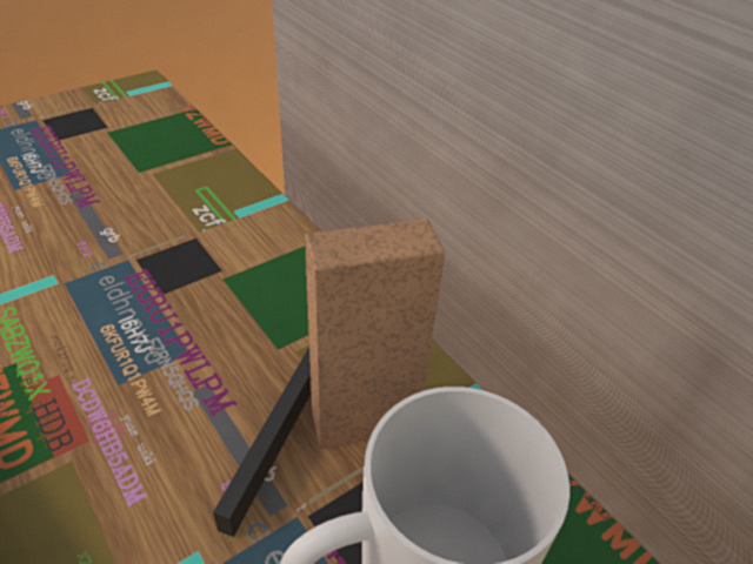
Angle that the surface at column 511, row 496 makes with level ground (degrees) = 89 deg
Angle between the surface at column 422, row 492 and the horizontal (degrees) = 88 deg
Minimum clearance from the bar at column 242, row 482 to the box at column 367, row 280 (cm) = 0.6 cm
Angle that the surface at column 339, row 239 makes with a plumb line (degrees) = 90 deg
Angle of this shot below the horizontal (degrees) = 43 deg
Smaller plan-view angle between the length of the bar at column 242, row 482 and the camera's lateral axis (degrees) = 70 deg
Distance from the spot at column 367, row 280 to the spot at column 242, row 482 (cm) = 12.0 cm
